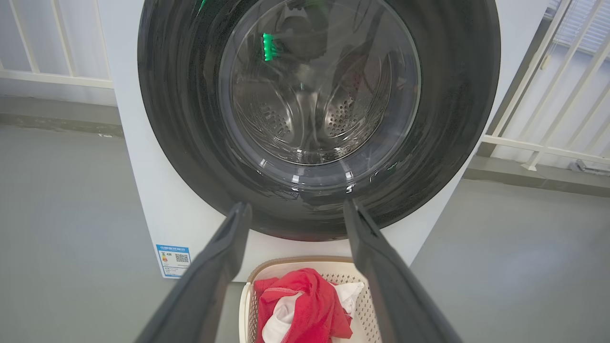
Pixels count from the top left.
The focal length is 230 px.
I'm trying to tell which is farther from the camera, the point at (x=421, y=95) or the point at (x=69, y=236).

The point at (x=69, y=236)

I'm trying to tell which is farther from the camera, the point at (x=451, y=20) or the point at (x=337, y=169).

The point at (x=337, y=169)

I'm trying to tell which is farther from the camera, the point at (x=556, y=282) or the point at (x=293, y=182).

The point at (x=556, y=282)

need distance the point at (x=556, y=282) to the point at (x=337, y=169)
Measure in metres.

0.848 m

